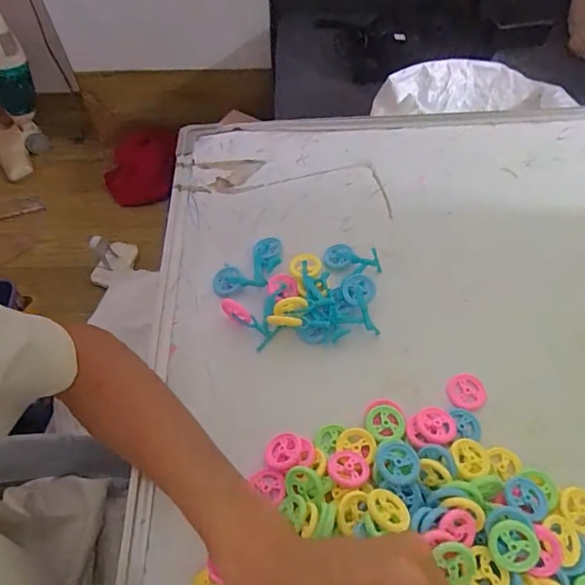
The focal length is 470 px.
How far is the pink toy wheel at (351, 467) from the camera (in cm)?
34.0
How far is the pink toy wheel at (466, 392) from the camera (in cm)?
38.0
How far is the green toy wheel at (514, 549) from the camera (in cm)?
30.1
